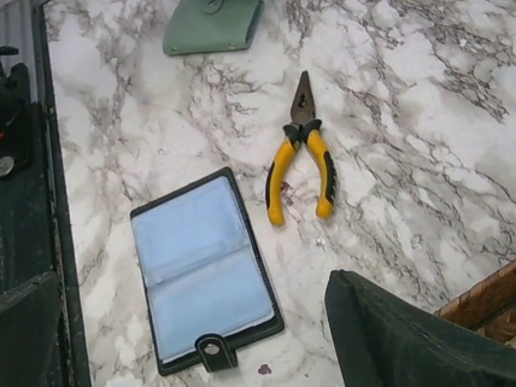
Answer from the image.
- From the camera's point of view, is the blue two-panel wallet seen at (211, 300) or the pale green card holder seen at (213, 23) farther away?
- The pale green card holder.
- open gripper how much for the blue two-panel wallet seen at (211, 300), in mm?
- Approximately 101 mm.
